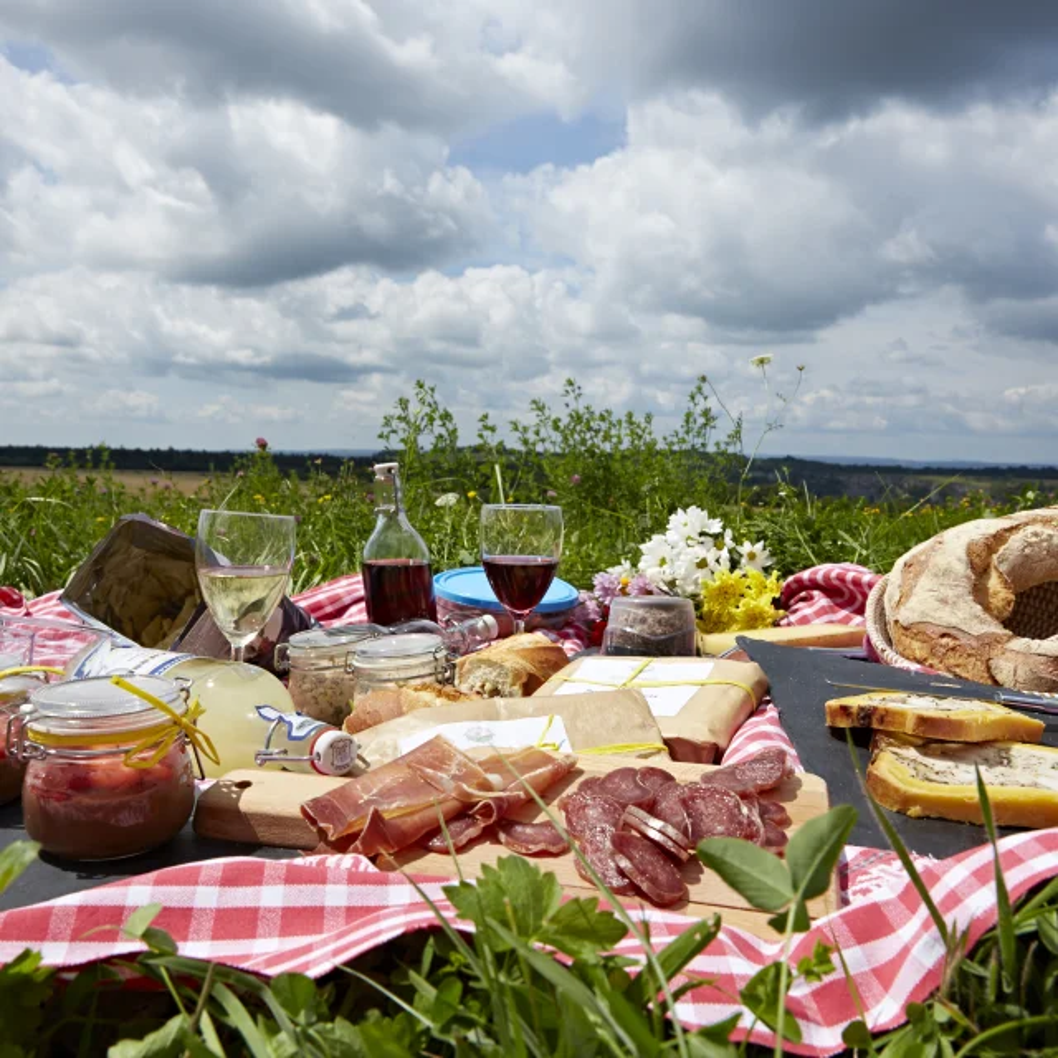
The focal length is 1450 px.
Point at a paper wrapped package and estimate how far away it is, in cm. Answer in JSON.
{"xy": [526, 728], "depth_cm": 100.0}
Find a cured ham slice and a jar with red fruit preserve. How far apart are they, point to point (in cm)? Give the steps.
Cured ham slice: pixel (399, 799), depth ~ 82.5 cm
Jar with red fruit preserve: pixel (106, 766), depth ~ 81.7 cm
Difference in the image plane ~ 16.6 cm
Depth difference = 82.5 - 81.7 = 0.8 cm
Distance = sqrt(difference in the image plane**2 + depth difference**2) = sqrt(16.6**2 + 0.8**2) = 16.6 cm
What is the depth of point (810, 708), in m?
1.103
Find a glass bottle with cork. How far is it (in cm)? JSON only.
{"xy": [395, 559], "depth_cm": 123.4}
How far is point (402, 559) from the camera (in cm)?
123.4
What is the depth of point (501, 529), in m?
1.210
